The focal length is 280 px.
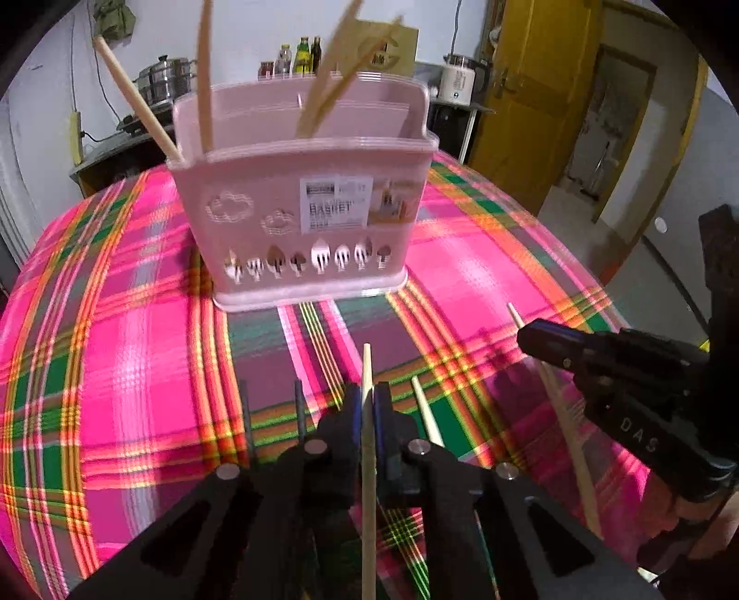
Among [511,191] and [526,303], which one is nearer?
[526,303]

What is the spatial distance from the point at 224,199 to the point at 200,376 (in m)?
0.10

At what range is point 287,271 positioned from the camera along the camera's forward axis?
175 millimetres

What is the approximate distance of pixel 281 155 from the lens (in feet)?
0.37

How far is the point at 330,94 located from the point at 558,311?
241 mm

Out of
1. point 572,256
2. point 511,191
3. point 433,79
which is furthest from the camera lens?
point 511,191

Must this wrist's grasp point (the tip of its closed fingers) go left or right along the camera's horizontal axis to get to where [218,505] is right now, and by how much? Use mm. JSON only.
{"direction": "left", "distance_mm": 35}

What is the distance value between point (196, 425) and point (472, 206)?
34.2 centimetres

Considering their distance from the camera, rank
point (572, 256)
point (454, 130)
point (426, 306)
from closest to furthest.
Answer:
1. point (426, 306)
2. point (572, 256)
3. point (454, 130)

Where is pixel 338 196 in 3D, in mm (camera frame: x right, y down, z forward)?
(-14, -64, 140)

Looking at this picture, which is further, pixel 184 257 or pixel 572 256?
pixel 572 256

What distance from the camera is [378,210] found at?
153 millimetres

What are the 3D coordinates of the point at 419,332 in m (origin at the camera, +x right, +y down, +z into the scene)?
(0.036, 0.010, 0.186)

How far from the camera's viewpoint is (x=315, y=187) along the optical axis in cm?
13.2

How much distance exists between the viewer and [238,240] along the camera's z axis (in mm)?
146

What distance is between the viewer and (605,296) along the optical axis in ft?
0.78

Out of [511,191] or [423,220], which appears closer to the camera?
[423,220]

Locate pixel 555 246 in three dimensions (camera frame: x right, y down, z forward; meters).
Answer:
(0.226, -0.084, 0.275)

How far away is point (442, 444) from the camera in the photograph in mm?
140

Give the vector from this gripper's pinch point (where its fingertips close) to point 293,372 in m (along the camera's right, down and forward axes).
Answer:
(-0.042, -0.002, 0.030)

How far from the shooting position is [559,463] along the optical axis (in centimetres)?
13.3

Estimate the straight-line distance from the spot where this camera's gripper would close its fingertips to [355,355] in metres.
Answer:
0.04

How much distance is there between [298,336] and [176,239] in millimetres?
175

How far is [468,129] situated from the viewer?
1.03m

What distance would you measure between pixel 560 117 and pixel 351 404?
6.537ft

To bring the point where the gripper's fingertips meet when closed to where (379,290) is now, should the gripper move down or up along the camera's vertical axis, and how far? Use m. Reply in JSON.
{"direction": "up", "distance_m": 0.054}

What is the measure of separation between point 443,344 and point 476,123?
4.605 ft
